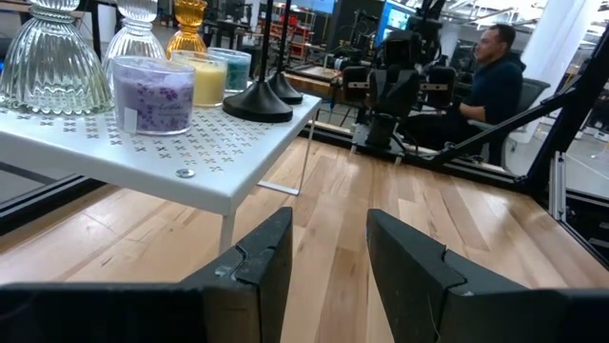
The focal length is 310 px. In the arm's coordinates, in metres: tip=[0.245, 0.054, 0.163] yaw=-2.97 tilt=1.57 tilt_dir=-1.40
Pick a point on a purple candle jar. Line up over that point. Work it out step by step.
Purple candle jar: at (153, 81)
Where the gripper would land: below the picture
Offset right in the picture ≈ -0.119 m
Offset up in the picture ≈ 0.119 m
Picture right, in the arm's axes = (cos(yaw), sin(yaw)) = (cos(-2.97), sin(-2.97)) = (-0.985, -0.171)
Picture up, in the arm's axes = (-sin(yaw), cos(yaw)) = (0.171, -0.985)
Move = offset right × picture right + offset up × picture up = -0.119 × (-0.985, -0.171) + 0.119 × (0.171, -0.985) = (0.138, -0.097) m
Target = tip + move = (0.245, 0.054) + (0.138, -0.097) = (0.383, -0.043) m
Distance to move = √(0.138² + (-0.097)²) = 0.169 m
Lined up already (within 0.02 m)? 0.169 ≥ 0.02, so no
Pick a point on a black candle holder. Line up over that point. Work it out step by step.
Black candle holder: at (257, 106)
Where the gripper would land: below the picture
Offset right in the picture ≈ -0.059 m
Offset up in the picture ≈ 0.202 m
Picture right, in the arm's axes = (cos(yaw), sin(yaw)) = (cos(-2.97), sin(-2.97)) = (-0.985, -0.171)
Picture up, in the arm's axes = (-sin(yaw), cos(yaw)) = (0.171, -0.985)
Move = offset right × picture right + offset up × picture up = -0.059 × (-0.985, -0.171) + 0.202 × (0.171, -0.985) = (0.093, -0.189) m
Target = tip + move = (0.245, 0.054) + (0.093, -0.189) = (0.338, -0.135) m
Distance to move = √(0.093² + (-0.189)²) = 0.211 m
Lined up already (within 0.02 m)? 0.211 ≥ 0.02, so no
